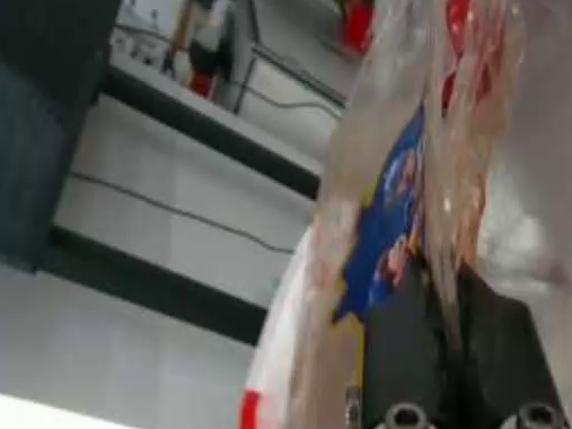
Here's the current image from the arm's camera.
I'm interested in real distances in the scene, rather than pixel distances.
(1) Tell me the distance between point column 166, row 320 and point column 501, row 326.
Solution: 932 millimeters
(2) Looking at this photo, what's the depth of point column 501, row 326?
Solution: 109 millimeters
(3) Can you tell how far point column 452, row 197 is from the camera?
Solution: 127 millimeters
